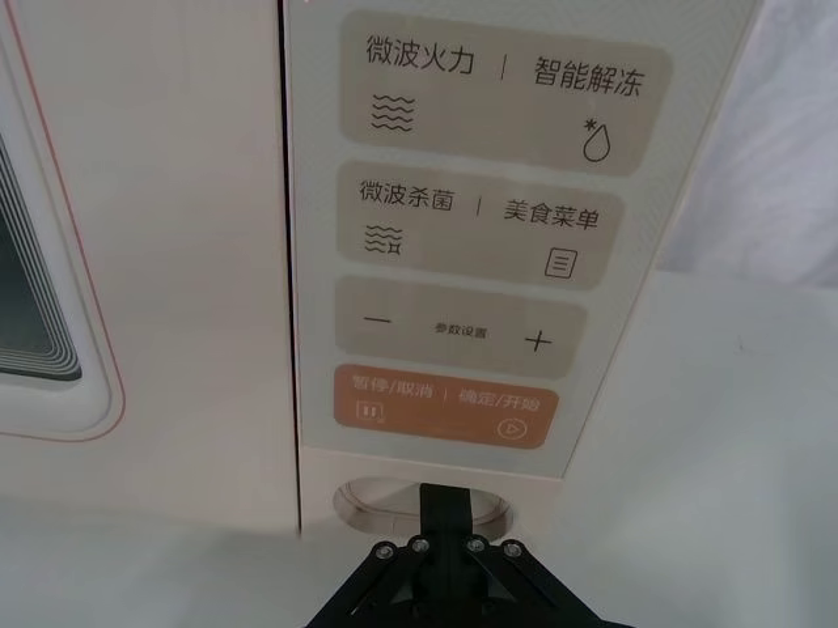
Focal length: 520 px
How long is the orange key in reality (inches)? Answer in JSON.
Answer: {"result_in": 2.3}
How far away does the button sit from the point where this was shot (inches)? Answer in JSON.
Answer: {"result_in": 6.5}
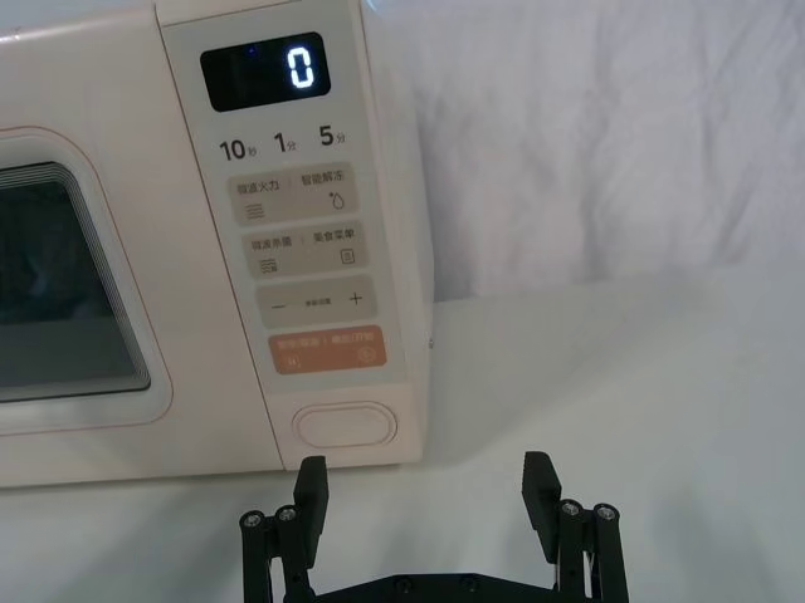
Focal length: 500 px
How long is the button in reality (inches)? Answer in JSON.
Answer: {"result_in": 2.1}
How far away does the button sit from the point where this was shot (inches)? Answer in JSON.
Answer: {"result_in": 10.5}
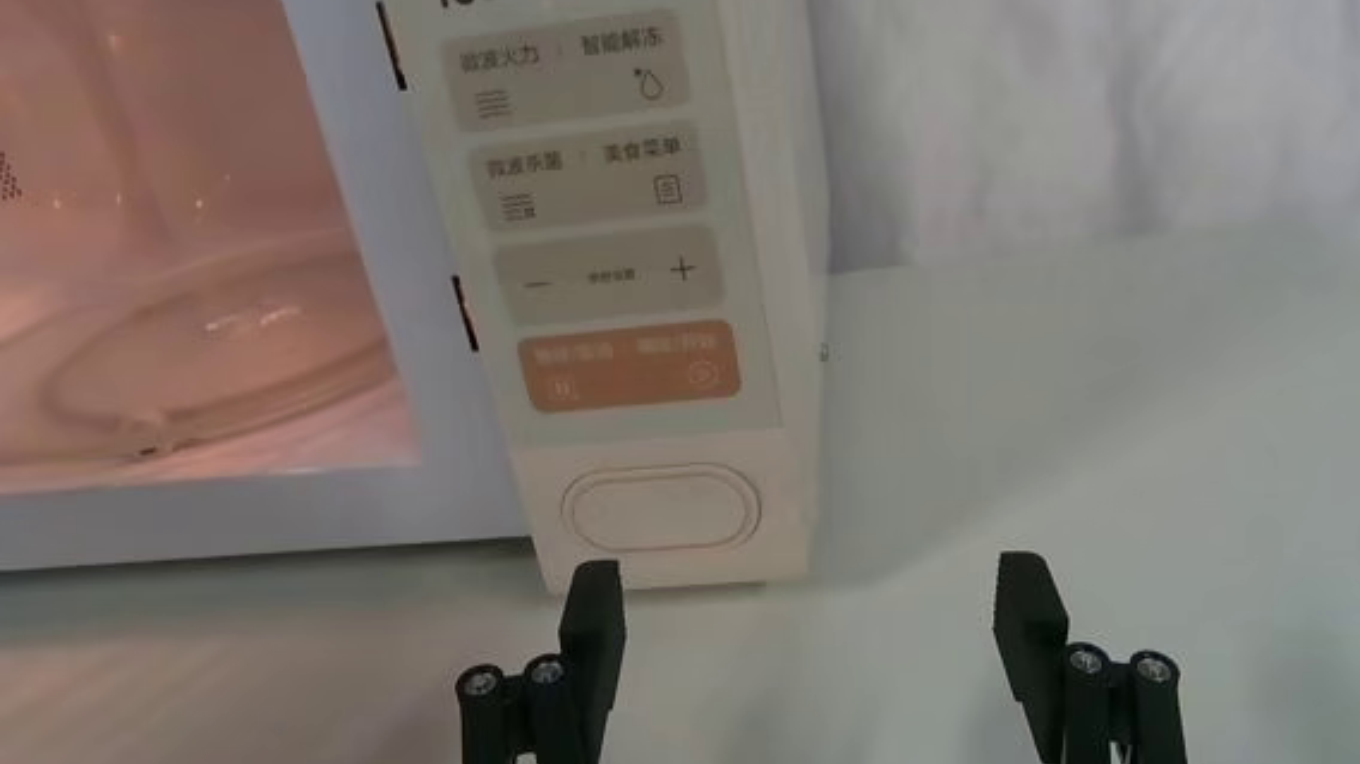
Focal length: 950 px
How far away does the button sit from the point where this was shot (inches)? Answer in JSON.
Answer: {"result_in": 10.5}
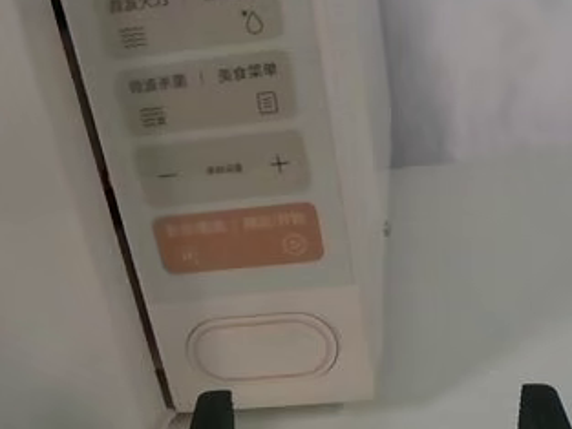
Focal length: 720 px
How far away does the button sit from the point where this was shot (inches)? Answer in JSON.
Answer: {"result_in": 10.5}
